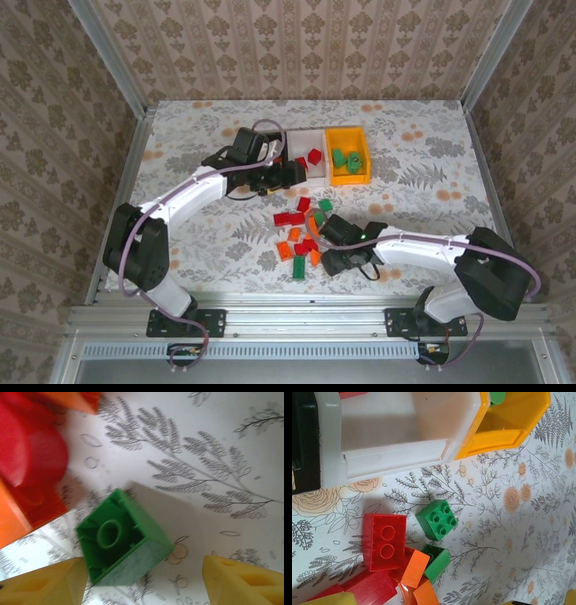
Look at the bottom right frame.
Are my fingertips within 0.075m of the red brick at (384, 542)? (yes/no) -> No
